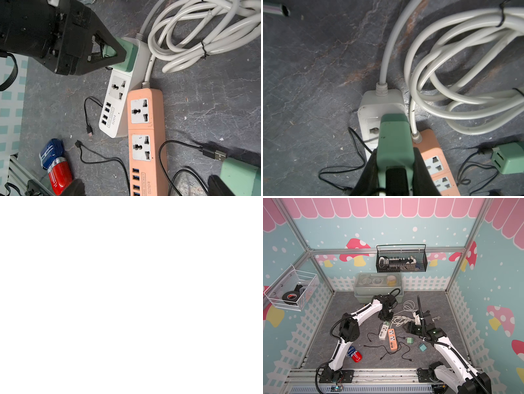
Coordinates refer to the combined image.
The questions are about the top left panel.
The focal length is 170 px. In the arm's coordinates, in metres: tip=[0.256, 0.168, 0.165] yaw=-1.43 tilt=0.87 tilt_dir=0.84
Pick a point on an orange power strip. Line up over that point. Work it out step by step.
Orange power strip: pixel (145, 145)
Going straight down, the gripper lands at: (145, 194)
Error right in the picture ≈ -0.095 m
Error up in the picture ≈ 0.006 m
Picture right, in the arm's axes = (cos(yaw), sin(yaw)) = (cos(-1.43), sin(-1.43)) = (0.140, -0.990)
Picture up, in the arm's axes = (-sin(yaw), cos(yaw)) = (0.990, 0.140)
Move = error right · picture right + error up · picture up = -0.095 · (0.140, -0.990) + 0.006 · (0.990, 0.140) = (-0.007, 0.095) m
New position = tip + move = (0.256, 0.168) + (-0.007, 0.095) = (0.249, 0.263) m
Distance to move = √((-0.007)² + 0.095²) = 0.095 m
Lined up before the move (within 0.02 m)? 0.095 ≥ 0.02, so no
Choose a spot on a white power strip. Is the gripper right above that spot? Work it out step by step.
White power strip: pixel (114, 105)
Going straight down, the gripper lands at: (145, 194)
Error right in the picture ≈ -0.158 m
Error up in the picture ≈ 0.064 m
Picture right, in the arm's axes = (cos(yaw), sin(yaw)) = (cos(-1.43), sin(-1.43)) = (0.140, -0.990)
Picture up, in the arm's axes = (-sin(yaw), cos(yaw)) = (0.990, 0.140)
Move = error right · picture right + error up · picture up = -0.158 · (0.140, -0.990) + 0.064 · (0.990, 0.140) = (0.041, 0.165) m
New position = tip + move = (0.256, 0.168) + (0.041, 0.165) = (0.297, 0.333) m
Distance to move = √(0.041² + 0.165²) = 0.170 m
Lined up (within 0.02 m)? 0.170 ≥ 0.02, so no
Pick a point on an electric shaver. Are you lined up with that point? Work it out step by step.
Electric shaver: pixel (55, 168)
Going straight down, the gripper lands at: (145, 194)
Error right in the picture ≈ -0.353 m
Error up in the picture ≈ -0.059 m, ignoring height (the point only appears above the landing spot because of the viewpoint)
Picture right, in the arm's axes = (cos(yaw), sin(yaw)) = (cos(-1.43), sin(-1.43)) = (0.140, -0.990)
Picture up, in the arm's axes = (-sin(yaw), cos(yaw)) = (0.990, 0.140)
Move = error right · picture right + error up · picture up = -0.353 · (0.140, -0.990) + (-0.059) · (0.990, 0.140) = (-0.108, 0.341) m
New position = tip + move = (0.256, 0.168) + (-0.108, 0.341) = (0.148, 0.509) m
Distance to move = √((-0.108)² + 0.341²) = 0.358 m
Lined up (within 0.02 m)? 0.358 ≥ 0.02, so no
